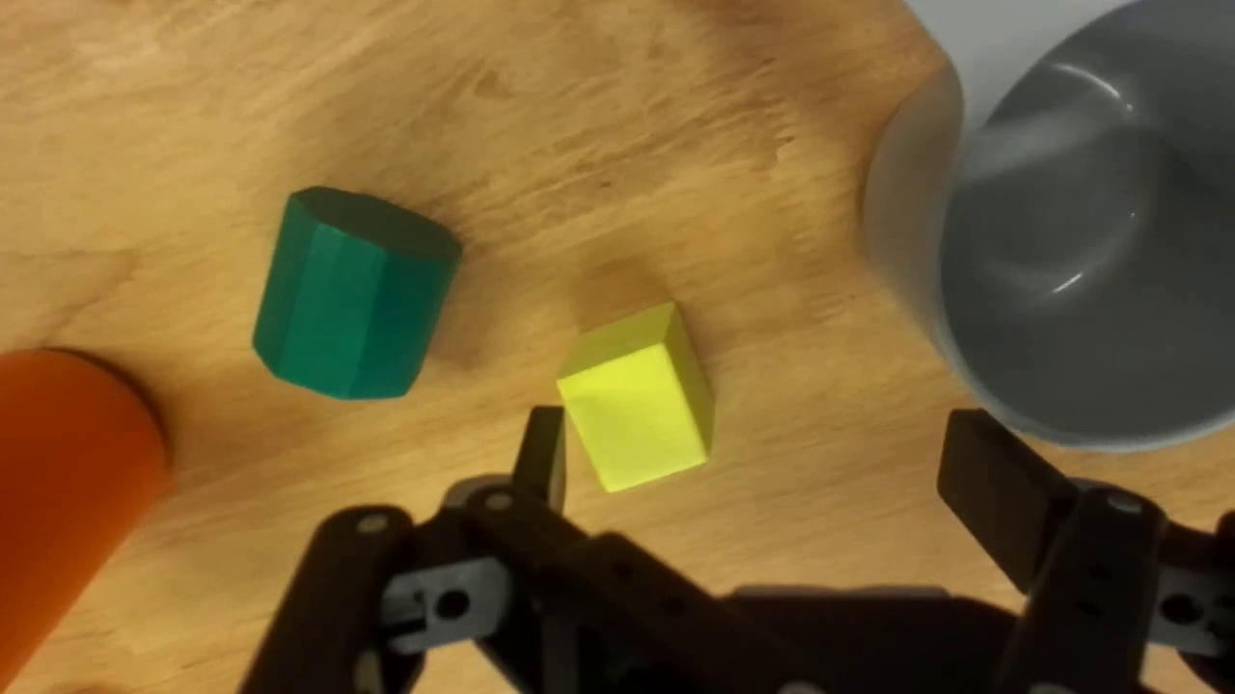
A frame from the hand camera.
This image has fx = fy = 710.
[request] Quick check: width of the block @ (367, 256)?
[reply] 3.7 cm
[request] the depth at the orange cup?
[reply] 16.9 cm
